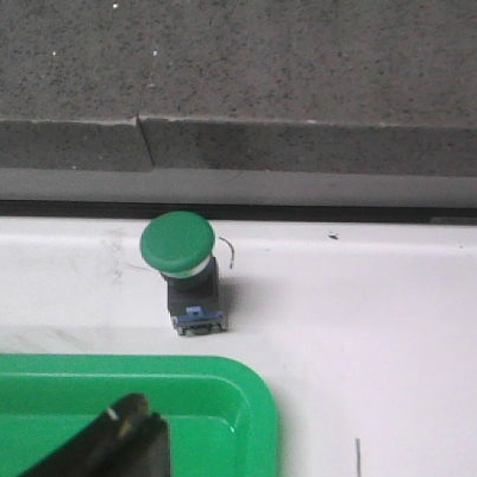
Operator: In which direction and by how much should the end effector translate sideways to align with the green tray at (11, 407)? Report lengths in cm.
Robot: For the fingers to line up with the green tray at (11, 407), the hand should shift 16.8 centimetres to the left.
Operator: Report the distance the green button at (177, 240) lies ahead of the fingertips along the gripper's heading. Report lengths in cm.
Robot: Along the gripper's pointing direction, the green button at (177, 240) lies ahead of the fingertips by 18.8 centimetres.
Operator: How far should the hand move laterally to line up with the green button at (177, 240)? Report lengths in cm.
Robot: Seen from the wrist camera, the green button at (177, 240) is offset from the fingertips by 7.7 centimetres to the left.
Operator: Find the depth of the green tray at (11, 407). Report lengths in cm.
Robot: In camera coordinates, the green tray at (11, 407) has a depth of 31.5 centimetres.
